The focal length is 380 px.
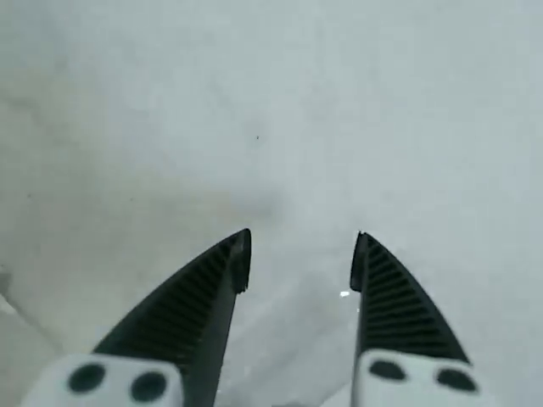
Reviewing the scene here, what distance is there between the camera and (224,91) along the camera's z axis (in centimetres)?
16.5

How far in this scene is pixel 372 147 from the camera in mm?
169

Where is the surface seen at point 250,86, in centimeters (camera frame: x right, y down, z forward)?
(-1.2, -5.1, 16.4)

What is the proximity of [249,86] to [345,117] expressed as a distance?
0.144 feet

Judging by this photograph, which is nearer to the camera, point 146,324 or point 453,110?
point 146,324

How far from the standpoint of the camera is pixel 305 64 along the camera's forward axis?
0.162 meters

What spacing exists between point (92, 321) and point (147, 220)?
2.39 inches

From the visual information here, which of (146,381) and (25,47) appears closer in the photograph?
(146,381)

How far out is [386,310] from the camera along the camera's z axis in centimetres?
9.5

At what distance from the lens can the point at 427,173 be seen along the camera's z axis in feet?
0.560

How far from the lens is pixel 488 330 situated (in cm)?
18.9

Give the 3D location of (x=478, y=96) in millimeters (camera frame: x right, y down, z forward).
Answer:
(85, -46, 164)

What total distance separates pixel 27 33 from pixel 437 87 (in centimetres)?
17.8

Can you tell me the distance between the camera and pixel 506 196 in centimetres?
17.3

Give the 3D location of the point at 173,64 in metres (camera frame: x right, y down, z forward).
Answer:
(-0.045, -0.060, 0.165)

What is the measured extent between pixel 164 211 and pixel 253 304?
6.2 cm

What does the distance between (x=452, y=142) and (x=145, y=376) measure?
15.1cm

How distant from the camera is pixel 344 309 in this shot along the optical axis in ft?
0.613

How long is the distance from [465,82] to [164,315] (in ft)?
0.492

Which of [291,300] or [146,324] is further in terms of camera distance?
[291,300]

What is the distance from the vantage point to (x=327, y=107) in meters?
0.166
